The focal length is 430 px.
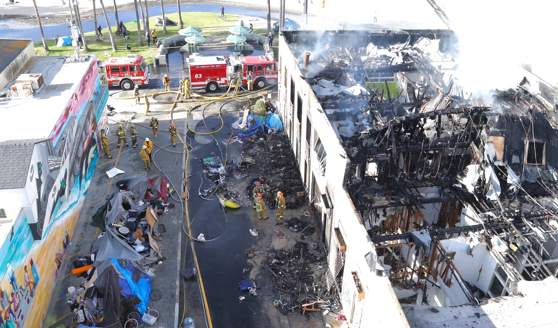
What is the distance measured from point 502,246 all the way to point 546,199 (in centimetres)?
344

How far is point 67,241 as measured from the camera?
1742 cm

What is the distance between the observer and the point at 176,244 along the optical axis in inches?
709

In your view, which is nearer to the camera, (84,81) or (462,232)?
(462,232)

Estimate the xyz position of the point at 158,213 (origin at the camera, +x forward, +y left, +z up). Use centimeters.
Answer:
(1957, 541, -225)

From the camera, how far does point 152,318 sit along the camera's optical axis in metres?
14.5

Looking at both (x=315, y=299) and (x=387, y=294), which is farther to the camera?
(x=315, y=299)

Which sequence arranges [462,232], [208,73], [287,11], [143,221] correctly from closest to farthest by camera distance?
[462,232]
[143,221]
[208,73]
[287,11]

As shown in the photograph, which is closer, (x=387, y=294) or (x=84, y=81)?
(x=387, y=294)

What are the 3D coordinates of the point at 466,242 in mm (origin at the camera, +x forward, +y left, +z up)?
(12448, -5595, -2342)

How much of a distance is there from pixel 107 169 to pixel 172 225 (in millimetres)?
6293

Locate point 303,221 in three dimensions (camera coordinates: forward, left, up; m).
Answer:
(19.03, -1.11, -2.57)

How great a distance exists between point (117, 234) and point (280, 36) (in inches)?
575

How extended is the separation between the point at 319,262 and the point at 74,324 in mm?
8683

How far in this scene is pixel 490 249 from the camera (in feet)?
40.3

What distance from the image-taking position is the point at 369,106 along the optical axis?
17464 millimetres

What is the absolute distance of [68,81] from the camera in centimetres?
2047

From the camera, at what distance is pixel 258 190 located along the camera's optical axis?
19.6 meters

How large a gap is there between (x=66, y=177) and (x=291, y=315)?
10290 millimetres

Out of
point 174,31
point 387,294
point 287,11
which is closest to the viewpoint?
point 387,294

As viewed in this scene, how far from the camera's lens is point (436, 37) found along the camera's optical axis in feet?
83.1

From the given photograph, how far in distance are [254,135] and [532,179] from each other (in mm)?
15144

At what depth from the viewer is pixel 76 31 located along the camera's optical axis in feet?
96.1
